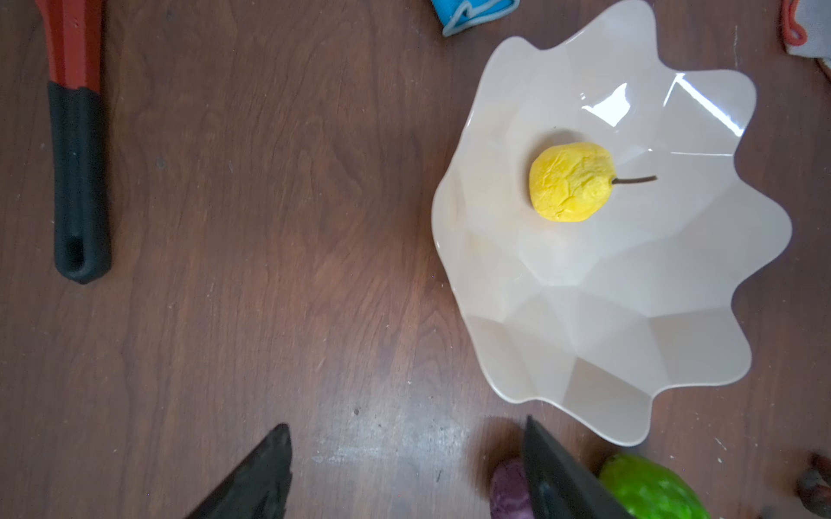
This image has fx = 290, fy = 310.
Question: If the red-and-black tool handle were moved slightly leftward in the frame, would it get farther from the purple fruit at 505,490 in the image?
Answer: yes

Question: In a swap of the red-and-black tool handle and the yellow fruit at 571,182, is the yellow fruit at 571,182's trip across the image toward the left or right?
Answer: left

Question: In standard image coordinates, where y grows downward, which of the purple fruit at 505,490 or the red-and-black tool handle has the smaller y value?
Answer: the red-and-black tool handle

Question: To line up the gripper with the yellow fruit at 571,182, which way, left or right, should the gripper be moved in the camera's view?
Answer: right

Question: With a gradient filter shading the upper part of the frame, which of the red-and-black tool handle or the purple fruit at 505,490 receives heavier shading?
Answer: the red-and-black tool handle

